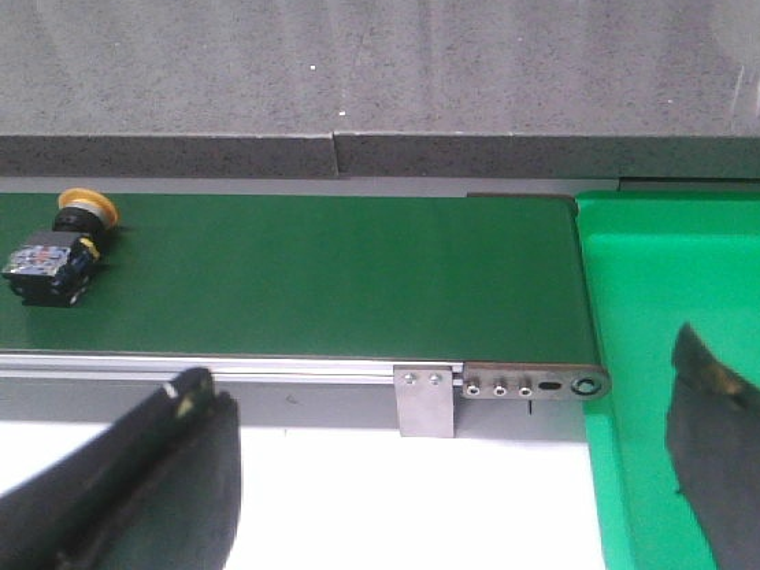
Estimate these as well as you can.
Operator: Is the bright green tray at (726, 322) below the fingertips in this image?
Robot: no
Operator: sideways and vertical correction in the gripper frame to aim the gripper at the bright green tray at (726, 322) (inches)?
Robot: 8 right, then 6 down
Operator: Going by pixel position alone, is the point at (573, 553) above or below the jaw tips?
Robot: below
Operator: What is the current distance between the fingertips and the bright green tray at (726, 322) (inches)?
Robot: 17
